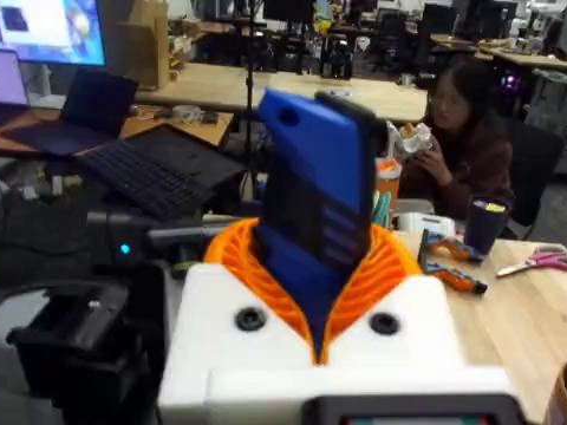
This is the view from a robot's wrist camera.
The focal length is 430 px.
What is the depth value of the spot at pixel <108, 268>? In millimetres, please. Its depth is about 1817 mm.
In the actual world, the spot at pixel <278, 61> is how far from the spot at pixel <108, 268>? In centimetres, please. About 341.2 cm, straight-line.
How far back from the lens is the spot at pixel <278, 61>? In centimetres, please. Close to 461.2 cm.
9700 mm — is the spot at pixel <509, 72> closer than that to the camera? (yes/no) yes
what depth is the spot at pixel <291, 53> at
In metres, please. Somewhere near 4.609 m.
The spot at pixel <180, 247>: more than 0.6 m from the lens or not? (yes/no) no
